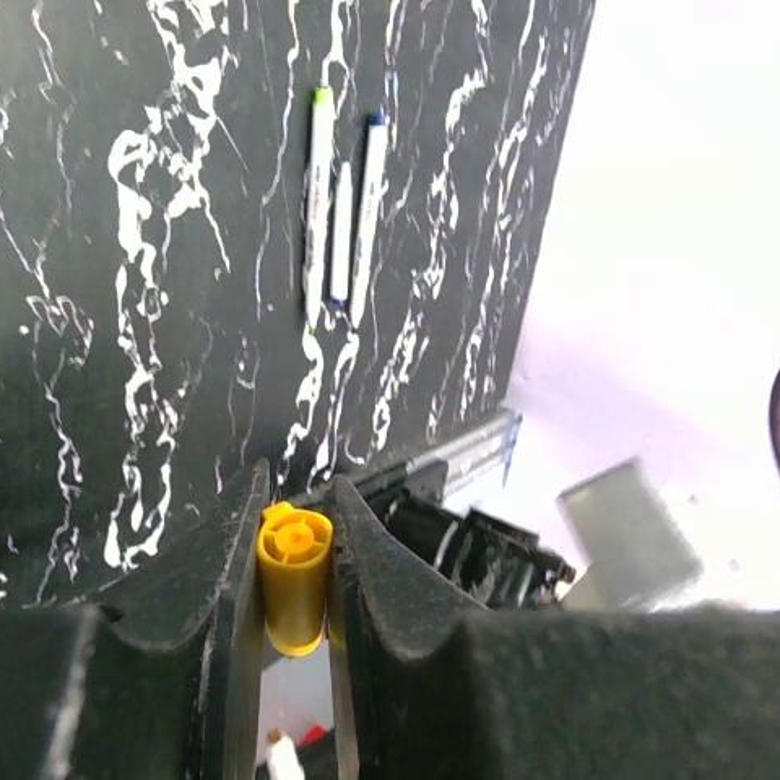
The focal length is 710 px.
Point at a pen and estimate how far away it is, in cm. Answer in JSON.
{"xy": [376, 138], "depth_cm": 41.1}
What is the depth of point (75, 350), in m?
0.29
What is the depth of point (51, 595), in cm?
32.2
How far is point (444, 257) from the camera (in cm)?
54.7
